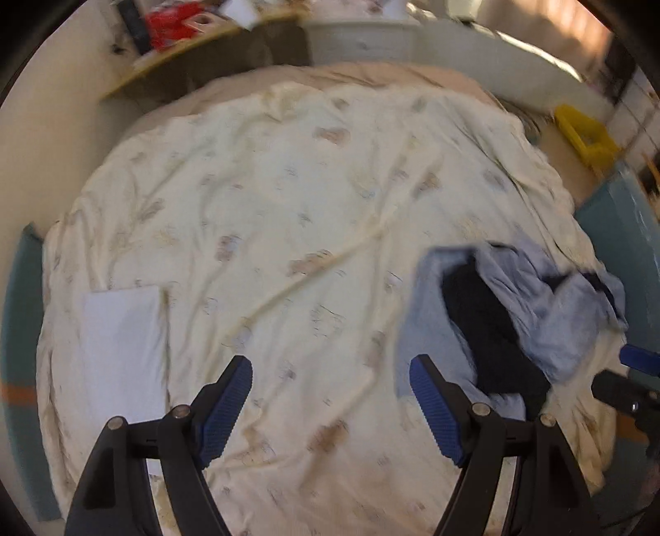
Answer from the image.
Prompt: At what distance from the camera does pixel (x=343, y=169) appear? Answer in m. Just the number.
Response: 0.431

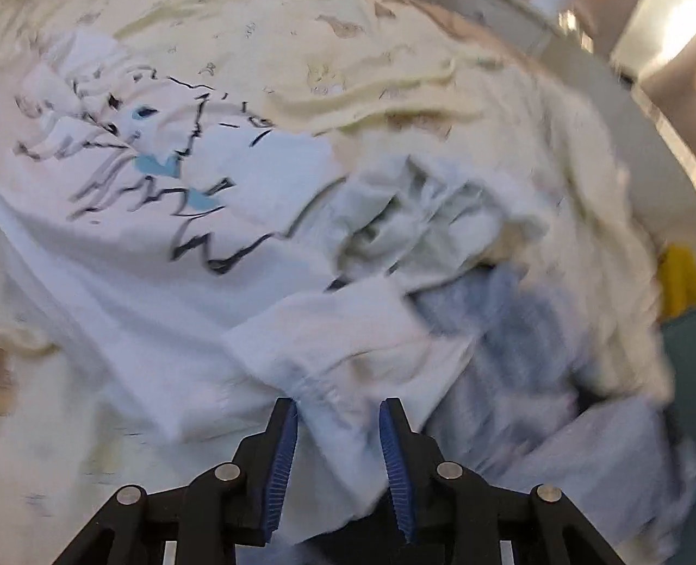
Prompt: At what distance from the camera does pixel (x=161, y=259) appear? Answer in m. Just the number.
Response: 0.163

